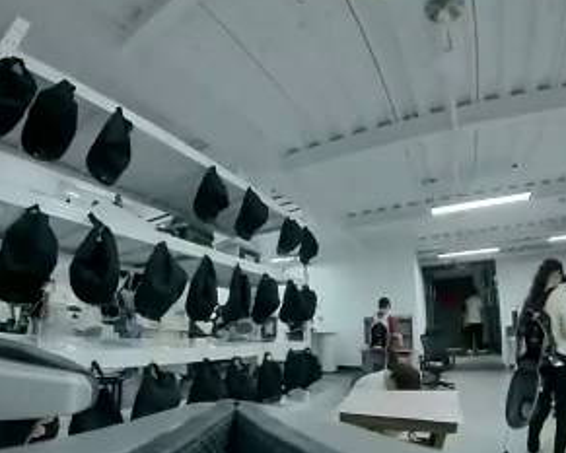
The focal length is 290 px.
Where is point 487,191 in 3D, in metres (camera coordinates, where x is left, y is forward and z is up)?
(-2.898, 3.831, 0.537)

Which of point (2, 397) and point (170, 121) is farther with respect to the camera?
point (170, 121)

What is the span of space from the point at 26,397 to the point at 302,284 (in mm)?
1837

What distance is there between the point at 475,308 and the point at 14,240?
6.17 metres

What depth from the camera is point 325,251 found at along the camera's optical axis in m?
5.25

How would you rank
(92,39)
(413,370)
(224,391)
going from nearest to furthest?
(224,391), (92,39), (413,370)

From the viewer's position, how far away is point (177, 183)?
144.6 cm

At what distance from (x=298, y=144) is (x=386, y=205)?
201.1cm

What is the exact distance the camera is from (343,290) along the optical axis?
4987mm

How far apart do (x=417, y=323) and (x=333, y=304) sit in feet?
4.82

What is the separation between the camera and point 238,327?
1.76 meters

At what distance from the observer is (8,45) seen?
22.67 inches

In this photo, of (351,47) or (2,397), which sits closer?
(2,397)

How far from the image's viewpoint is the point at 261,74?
6.919ft

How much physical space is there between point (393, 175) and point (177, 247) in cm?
313.3

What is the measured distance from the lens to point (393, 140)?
258.2 cm

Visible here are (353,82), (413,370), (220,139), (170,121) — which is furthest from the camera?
(220,139)

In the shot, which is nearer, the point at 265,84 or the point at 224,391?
the point at 224,391

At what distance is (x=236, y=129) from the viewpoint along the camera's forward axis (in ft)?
8.82

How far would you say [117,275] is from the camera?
0.76 m

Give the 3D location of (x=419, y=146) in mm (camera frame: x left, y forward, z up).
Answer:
(-1421, 2958, 839)

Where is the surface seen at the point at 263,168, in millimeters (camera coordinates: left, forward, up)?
(213, 3303, 662)

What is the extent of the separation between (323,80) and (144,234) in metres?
1.87
